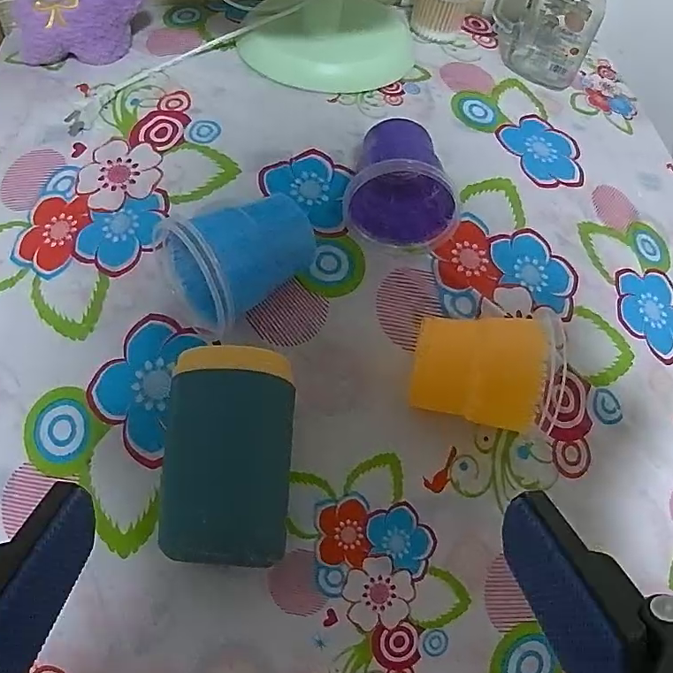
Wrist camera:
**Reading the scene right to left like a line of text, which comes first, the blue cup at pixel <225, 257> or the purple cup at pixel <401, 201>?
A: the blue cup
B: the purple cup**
B

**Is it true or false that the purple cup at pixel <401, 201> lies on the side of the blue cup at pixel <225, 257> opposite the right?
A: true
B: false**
B

